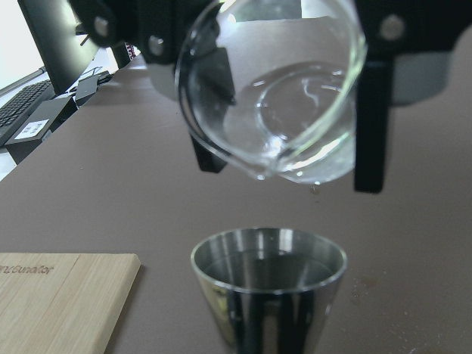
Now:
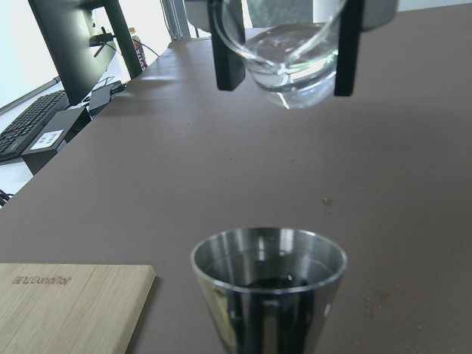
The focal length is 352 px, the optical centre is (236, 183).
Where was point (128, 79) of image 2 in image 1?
[116, 68]
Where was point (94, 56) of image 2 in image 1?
[80, 44]
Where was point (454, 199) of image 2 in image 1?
[442, 188]
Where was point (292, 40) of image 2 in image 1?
moved
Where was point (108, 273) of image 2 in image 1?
[92, 262]
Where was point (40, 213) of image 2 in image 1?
[23, 202]
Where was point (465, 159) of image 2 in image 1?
[453, 149]
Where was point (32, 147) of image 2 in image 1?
[16, 137]
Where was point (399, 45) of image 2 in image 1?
hidden
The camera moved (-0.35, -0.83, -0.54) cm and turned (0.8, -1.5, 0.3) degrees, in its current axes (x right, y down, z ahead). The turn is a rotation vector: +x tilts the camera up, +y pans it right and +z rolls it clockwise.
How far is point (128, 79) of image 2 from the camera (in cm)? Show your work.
Match in image 1: (116, 68)
Lens distortion: small
Corrected for the turn = (116, 68) rotated by (-0.8, 1.5, -0.3) degrees = (126, 75)
Parallax in y = 75 − 79 = -4 px, too small to triangulate
Depth ≈ 117.2 cm
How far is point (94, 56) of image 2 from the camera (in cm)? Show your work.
Match in image 1: (80, 44)
Lens distortion: small
Corrected for the turn = (80, 44) rotated by (-0.8, 1.5, -0.3) degrees = (91, 52)
Parallax in y = 52 − 56 = -4 px, too small to triangulate
Depth ≈ 90.5 cm
